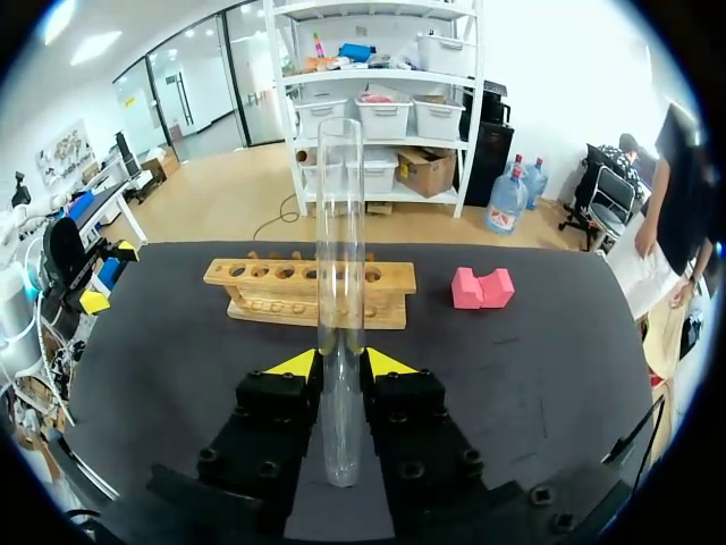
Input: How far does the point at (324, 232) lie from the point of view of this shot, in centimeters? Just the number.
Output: 10.9
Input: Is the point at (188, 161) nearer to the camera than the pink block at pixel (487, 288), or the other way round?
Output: pink block at pixel (487, 288)
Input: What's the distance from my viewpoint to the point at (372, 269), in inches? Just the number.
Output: 9.7
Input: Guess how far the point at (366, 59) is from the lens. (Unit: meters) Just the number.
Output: 1.020
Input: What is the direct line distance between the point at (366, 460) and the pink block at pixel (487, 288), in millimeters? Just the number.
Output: 264
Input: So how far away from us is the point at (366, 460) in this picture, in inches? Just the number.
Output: 7.2
